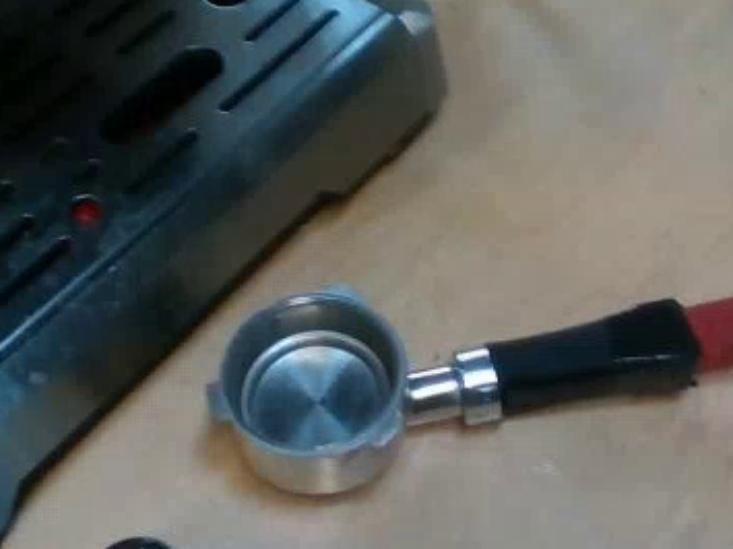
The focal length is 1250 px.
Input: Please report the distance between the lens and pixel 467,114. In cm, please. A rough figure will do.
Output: About 52 centimeters.
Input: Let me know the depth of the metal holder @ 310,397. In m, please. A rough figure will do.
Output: About 0.41 meters.
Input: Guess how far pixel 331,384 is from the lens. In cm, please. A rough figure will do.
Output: About 42 centimeters.
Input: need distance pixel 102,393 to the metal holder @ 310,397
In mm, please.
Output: About 67 millimeters.
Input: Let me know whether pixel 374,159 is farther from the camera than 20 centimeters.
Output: Yes.
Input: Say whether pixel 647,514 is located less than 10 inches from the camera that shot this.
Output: No.
